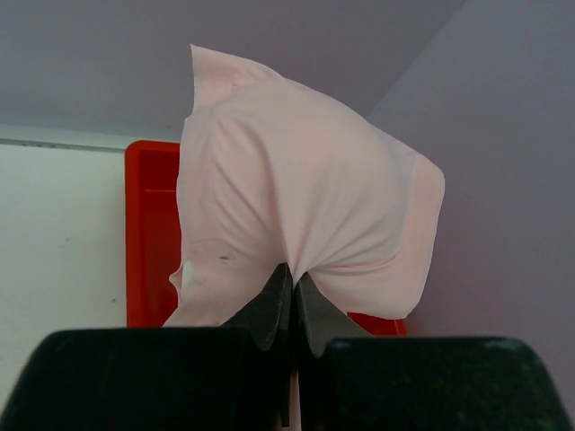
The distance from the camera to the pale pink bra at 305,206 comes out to 13.5 cm.
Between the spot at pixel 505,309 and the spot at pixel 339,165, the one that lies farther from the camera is the spot at pixel 505,309.
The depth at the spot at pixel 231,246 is 14.3 cm.
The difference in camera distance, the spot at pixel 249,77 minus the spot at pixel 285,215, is 2.7 cm.
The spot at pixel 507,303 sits 34.0 cm from the camera.
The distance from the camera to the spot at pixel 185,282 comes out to 14.5 cm.
